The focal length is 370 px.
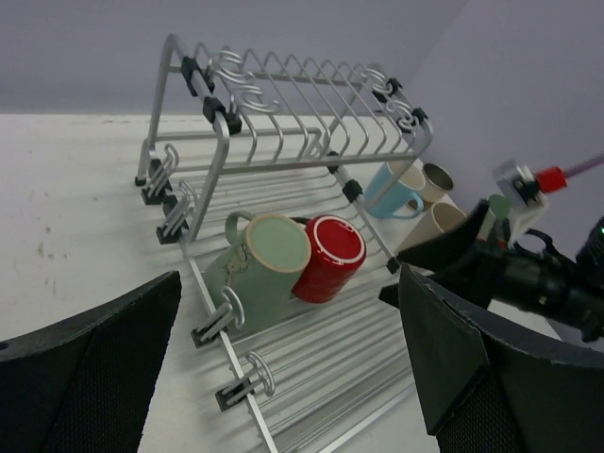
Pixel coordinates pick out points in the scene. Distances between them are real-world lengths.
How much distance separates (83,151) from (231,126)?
1.056 ft

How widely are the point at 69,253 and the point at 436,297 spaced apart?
17.89 inches

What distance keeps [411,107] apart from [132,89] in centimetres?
45.5

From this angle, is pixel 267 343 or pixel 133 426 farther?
pixel 267 343

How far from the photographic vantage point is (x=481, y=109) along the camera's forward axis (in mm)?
849

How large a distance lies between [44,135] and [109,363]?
0.546 m

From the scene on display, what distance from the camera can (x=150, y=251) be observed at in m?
0.477

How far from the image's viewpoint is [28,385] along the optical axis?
0.072 meters

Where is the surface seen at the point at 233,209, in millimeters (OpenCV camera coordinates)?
(-116, -30, 577)

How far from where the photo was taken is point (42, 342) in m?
0.081

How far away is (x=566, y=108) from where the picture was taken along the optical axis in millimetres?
720

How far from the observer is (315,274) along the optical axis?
44.3 cm

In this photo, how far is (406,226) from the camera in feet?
2.434

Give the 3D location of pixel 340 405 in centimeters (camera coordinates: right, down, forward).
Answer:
(4.1, 22.5, 46.8)

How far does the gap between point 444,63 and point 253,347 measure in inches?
32.17

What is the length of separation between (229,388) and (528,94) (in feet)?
2.663

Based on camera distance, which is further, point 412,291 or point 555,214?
point 555,214

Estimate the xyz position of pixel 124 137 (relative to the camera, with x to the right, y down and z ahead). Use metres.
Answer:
(-0.286, -0.143, 0.569)

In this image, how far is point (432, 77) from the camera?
3.061ft

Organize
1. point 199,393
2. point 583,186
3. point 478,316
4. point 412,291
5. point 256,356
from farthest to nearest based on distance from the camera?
1. point 583,186
2. point 199,393
3. point 256,356
4. point 412,291
5. point 478,316

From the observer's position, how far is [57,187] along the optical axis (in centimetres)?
47.4

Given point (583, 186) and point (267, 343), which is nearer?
point (267, 343)

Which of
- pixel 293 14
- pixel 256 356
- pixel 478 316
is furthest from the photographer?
pixel 293 14
